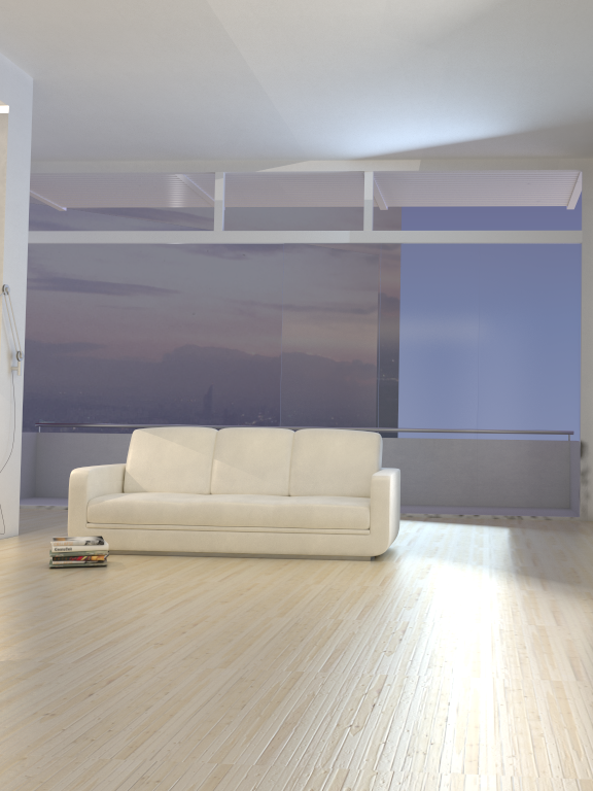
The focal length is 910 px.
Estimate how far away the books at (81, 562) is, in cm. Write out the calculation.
Opposite edges: (49, 562), (106, 560)
True size ≈ 35.3 cm
Size in pixels = √((106 - 49)² + (562 - 560)²) = 57 px
Depth = focal length · true size / size in pixels = 910 · 35.3 / 57 = 563.6 cm
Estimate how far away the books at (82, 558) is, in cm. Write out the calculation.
Opposite edges: (50, 558), (107, 558)
True size ≈ 34.9 cm
Size in pixels = 107 - 50 = 57 px
Depth = focal length · true size / size in pixels = 910 · 34.9 / 57 = 557.2 cm
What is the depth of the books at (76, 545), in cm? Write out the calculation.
Opposite edges: (51, 544), (108, 544)
True size ≈ 35.3 cm
Size in pixels = 108 - 51 = 57 px
Depth = focal length · true size / size in pixels = 910 · 35.3 / 57 = 563.6 cm
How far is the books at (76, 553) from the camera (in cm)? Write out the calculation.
Opposite edges: (50, 553), (108, 551)
True size ≈ 35.2 cm
Size in pixels = √((108 - 50)² + (553 - 551)²) = 58 px
Depth = focal length · true size / size in pixels = 910 · 35.2 / 58 = 552.3 cm
